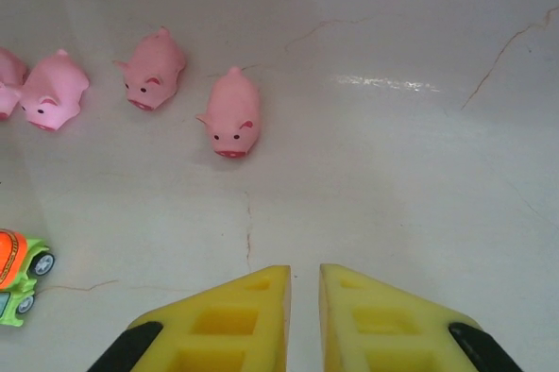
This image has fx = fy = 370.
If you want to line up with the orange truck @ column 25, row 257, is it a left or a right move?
left
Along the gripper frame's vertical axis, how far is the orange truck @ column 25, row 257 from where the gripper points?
7 cm down
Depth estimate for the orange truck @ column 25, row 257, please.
approx. 19 cm
